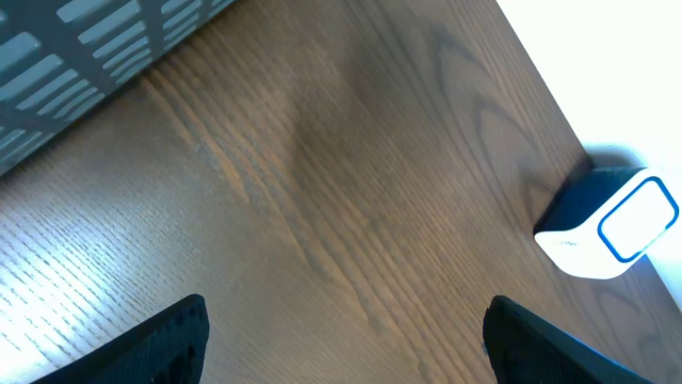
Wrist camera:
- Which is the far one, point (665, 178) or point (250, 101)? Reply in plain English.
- Point (665, 178), it's more distant.
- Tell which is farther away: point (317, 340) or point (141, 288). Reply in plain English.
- Probably point (317, 340).
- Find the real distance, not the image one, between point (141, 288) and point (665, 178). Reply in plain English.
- Straight line: 514 millimetres.
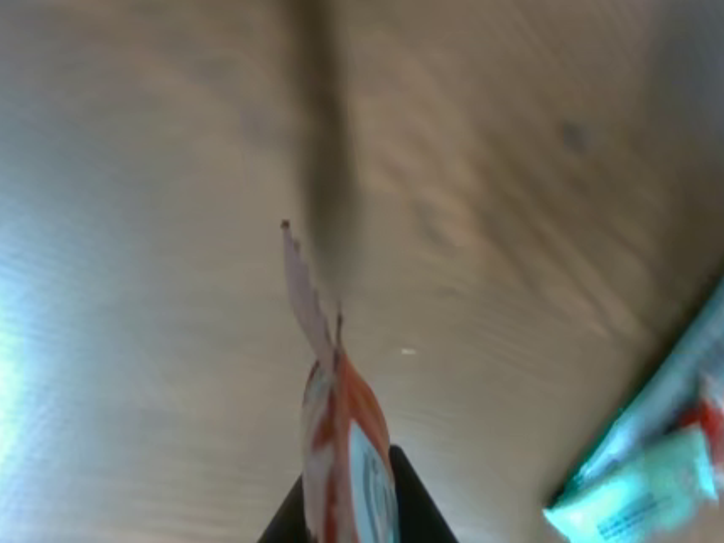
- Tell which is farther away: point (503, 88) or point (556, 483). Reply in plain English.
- Probably point (556, 483).
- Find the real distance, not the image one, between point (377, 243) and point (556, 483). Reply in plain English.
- Straight line: 303 millimetres.
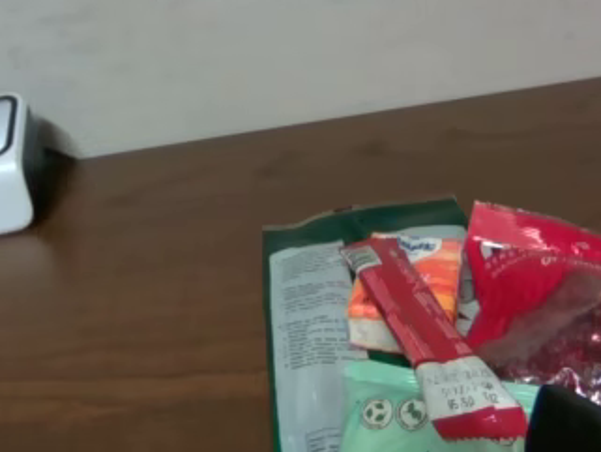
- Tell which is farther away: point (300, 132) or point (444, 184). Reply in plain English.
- Probably point (300, 132).
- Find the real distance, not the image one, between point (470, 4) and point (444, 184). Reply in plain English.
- Straight line: 199 millimetres.
